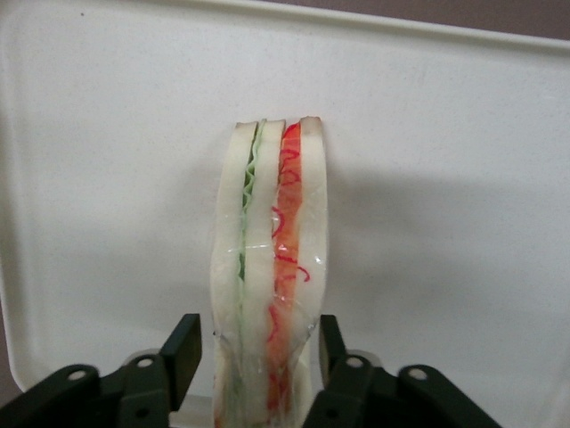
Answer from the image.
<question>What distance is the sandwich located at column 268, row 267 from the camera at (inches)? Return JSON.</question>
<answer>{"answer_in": 5.4}</answer>
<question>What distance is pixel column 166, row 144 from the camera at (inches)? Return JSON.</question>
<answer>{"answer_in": 7.7}</answer>
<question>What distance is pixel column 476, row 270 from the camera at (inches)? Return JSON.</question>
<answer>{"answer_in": 8.2}</answer>
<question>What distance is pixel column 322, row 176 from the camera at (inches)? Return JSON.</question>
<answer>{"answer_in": 6.0}</answer>
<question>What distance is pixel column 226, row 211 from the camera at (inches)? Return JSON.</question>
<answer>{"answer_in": 5.8}</answer>
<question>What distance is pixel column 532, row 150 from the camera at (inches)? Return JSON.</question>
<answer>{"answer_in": 7.3}</answer>
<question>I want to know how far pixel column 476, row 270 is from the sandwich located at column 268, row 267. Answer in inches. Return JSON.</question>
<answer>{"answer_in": 5.6}</answer>
